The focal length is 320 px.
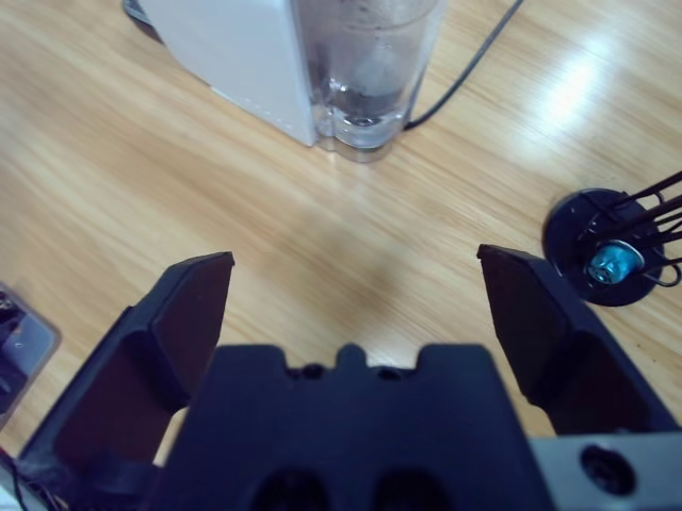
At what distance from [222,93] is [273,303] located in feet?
0.72

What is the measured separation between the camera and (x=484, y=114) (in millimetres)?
319

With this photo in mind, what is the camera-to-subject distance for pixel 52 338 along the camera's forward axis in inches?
10.57

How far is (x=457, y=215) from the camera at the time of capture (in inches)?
11.75

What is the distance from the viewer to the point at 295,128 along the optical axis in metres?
0.29

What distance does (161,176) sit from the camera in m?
0.30

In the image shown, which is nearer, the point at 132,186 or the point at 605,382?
the point at 605,382

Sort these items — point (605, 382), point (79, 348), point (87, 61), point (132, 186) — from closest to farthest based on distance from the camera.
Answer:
point (605, 382) → point (79, 348) → point (132, 186) → point (87, 61)

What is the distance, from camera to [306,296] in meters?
0.28

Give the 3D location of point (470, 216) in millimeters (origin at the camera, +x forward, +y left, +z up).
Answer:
(298, -113, 51)

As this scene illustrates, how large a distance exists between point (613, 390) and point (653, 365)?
1.007 ft

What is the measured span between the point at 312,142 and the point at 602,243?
0.892 feet

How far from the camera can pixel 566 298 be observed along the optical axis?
3.11 inches

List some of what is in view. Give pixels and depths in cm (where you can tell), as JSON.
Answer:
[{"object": "power cord", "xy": [470, 65]}, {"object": "blue capsule", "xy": [610, 261], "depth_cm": 25.2}]

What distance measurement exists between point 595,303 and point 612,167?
0.14 meters

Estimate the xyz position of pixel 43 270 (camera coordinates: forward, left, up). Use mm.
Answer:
(287, 284, 0)

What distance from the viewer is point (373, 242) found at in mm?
293
